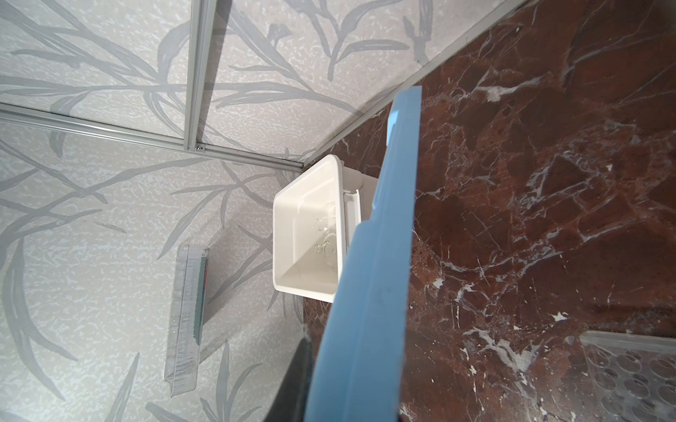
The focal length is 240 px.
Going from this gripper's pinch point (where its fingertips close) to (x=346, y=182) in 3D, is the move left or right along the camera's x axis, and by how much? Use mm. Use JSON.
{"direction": "right", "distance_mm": 32}

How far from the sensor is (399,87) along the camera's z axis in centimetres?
54.4

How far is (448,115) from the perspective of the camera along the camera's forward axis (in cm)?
41.8

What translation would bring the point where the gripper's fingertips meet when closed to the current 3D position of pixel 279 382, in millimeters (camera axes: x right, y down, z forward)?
(-175, 509, 744)

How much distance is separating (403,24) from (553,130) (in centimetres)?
28.2

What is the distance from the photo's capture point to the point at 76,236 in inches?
24.59

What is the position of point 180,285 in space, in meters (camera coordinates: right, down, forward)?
(-0.436, 0.201, 0.701)

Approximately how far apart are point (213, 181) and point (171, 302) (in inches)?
14.71

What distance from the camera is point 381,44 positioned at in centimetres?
44.9

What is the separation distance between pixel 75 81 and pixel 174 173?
0.964ft

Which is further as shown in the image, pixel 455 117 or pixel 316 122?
pixel 316 122

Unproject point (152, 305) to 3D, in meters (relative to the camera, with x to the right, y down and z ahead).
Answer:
(-0.510, 0.250, 0.687)

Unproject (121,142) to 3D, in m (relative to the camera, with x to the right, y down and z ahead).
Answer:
(-0.608, -0.195, 0.700)

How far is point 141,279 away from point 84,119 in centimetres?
43.4

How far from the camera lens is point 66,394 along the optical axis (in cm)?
57.7

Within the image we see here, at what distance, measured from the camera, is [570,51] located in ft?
0.945

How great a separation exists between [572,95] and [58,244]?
1051 millimetres

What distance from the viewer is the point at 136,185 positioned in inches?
27.77

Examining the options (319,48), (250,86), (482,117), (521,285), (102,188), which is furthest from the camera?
(102,188)

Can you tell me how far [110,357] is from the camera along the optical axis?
627mm

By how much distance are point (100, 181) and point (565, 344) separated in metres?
1.018

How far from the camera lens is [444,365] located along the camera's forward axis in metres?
0.396

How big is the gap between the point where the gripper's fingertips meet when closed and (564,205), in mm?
345

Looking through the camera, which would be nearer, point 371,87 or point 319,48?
point 319,48

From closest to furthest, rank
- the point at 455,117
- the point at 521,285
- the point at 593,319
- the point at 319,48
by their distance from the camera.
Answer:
the point at 593,319, the point at 521,285, the point at 455,117, the point at 319,48

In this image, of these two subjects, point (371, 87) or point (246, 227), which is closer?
point (371, 87)

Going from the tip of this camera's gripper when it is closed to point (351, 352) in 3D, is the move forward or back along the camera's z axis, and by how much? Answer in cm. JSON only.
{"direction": "back", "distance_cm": 3.8}
